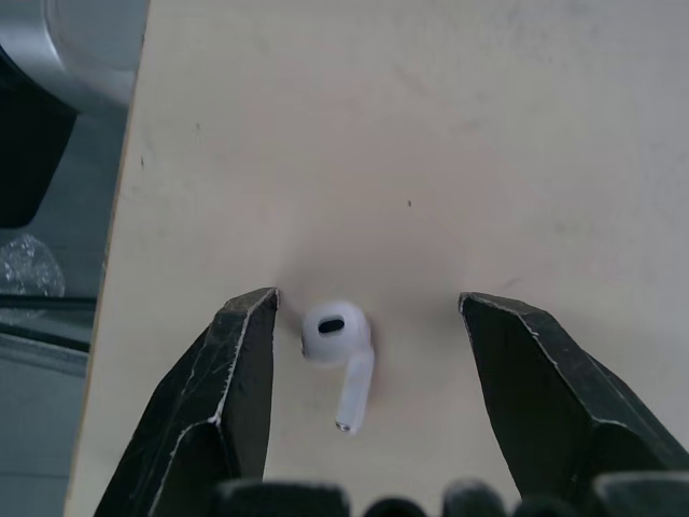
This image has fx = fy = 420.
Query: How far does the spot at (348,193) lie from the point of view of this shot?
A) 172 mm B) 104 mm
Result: B
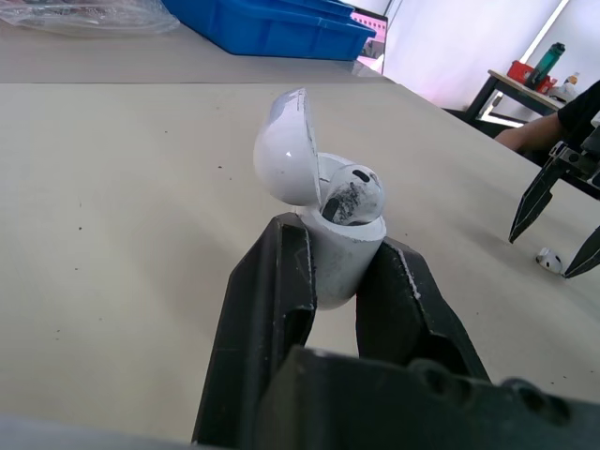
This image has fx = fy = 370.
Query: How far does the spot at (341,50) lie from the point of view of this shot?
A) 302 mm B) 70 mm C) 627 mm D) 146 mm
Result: C
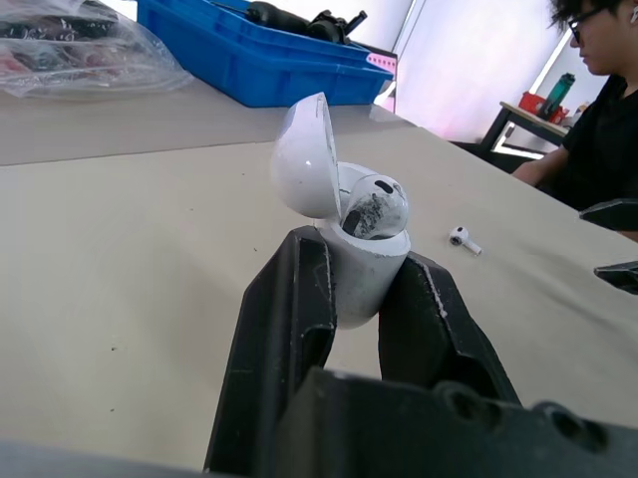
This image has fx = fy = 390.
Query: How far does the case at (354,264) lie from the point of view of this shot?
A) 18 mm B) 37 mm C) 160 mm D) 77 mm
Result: D
